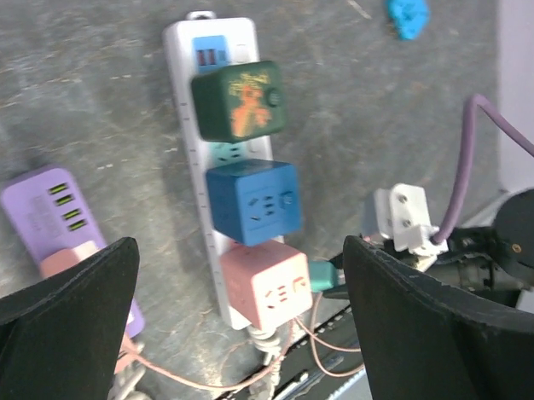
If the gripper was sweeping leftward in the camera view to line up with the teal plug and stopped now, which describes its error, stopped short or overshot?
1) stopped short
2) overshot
2
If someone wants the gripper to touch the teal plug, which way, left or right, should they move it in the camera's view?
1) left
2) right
2
